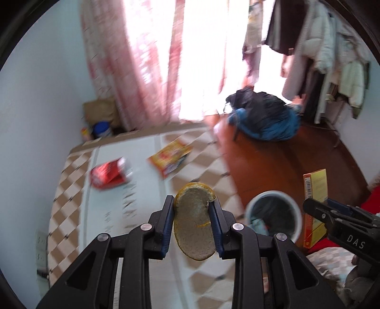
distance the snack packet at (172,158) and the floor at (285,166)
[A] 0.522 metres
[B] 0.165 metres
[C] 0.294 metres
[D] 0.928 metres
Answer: [D] 0.928 metres
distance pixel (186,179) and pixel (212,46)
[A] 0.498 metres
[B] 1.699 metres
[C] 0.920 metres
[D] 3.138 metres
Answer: [C] 0.920 metres
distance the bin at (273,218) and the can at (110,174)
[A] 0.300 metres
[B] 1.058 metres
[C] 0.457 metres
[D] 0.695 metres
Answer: [D] 0.695 metres
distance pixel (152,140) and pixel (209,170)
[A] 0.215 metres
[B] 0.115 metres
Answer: [A] 0.215 metres
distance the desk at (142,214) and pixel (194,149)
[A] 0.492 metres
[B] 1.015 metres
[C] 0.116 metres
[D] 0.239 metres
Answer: [D] 0.239 metres
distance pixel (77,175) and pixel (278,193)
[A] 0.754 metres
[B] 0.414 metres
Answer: [A] 0.754 metres
